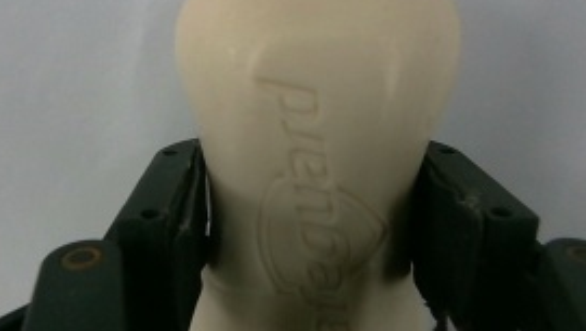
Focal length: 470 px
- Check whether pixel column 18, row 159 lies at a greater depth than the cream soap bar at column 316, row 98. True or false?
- True
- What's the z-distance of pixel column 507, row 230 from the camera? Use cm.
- About 7.2 cm
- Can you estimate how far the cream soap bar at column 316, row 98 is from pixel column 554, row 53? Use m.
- About 0.059 m
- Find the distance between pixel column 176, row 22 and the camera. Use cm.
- About 9.5 cm
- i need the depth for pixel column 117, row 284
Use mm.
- About 61 mm
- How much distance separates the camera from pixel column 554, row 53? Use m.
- About 0.101 m
